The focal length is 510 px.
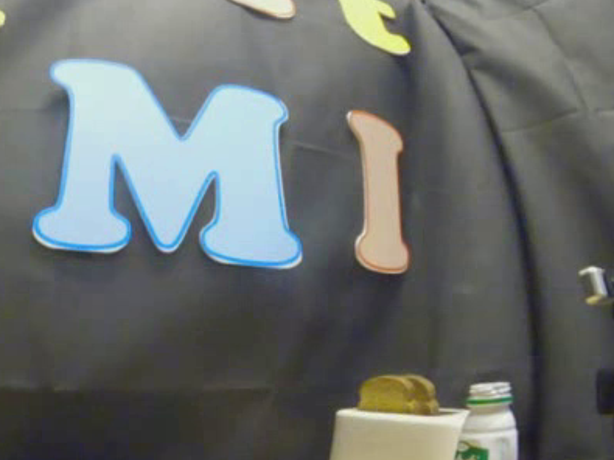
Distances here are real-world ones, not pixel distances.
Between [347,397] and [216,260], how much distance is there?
329 mm

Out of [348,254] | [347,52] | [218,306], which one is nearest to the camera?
[218,306]

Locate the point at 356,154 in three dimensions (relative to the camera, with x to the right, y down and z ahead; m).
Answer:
(0.103, -0.159, 0.945)

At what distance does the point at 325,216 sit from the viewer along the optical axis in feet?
2.746

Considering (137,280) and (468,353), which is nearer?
(137,280)

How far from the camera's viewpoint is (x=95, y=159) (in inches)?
24.70

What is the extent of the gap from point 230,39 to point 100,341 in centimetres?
66.3

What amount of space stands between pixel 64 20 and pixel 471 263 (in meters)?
0.927

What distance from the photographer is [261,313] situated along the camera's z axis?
0.706 m

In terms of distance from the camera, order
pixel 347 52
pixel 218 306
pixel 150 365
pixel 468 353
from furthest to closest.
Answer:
pixel 347 52 > pixel 468 353 > pixel 218 306 > pixel 150 365

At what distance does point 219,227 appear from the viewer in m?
0.701

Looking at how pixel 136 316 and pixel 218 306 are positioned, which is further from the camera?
pixel 218 306

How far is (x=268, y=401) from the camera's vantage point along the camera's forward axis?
0.673m

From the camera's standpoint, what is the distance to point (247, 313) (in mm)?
691

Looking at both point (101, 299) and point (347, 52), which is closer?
point (101, 299)

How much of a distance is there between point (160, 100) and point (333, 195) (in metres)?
0.336

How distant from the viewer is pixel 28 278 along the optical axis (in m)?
0.527

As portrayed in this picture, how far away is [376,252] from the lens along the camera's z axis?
0.884 meters

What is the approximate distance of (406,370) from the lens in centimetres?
86.3

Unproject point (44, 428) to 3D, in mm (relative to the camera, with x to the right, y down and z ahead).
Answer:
(-300, 274, 489)

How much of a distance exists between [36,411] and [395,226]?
0.708 metres

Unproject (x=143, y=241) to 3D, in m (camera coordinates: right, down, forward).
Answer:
(-0.215, 0.017, 0.631)

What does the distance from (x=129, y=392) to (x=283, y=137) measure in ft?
1.738
